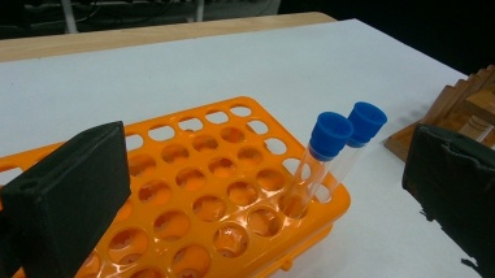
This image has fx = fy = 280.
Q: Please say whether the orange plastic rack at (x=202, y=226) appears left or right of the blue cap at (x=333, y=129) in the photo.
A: Left
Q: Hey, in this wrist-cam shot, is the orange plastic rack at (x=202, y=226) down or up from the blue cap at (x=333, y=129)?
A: Down
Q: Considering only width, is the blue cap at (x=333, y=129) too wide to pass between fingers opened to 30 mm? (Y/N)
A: N
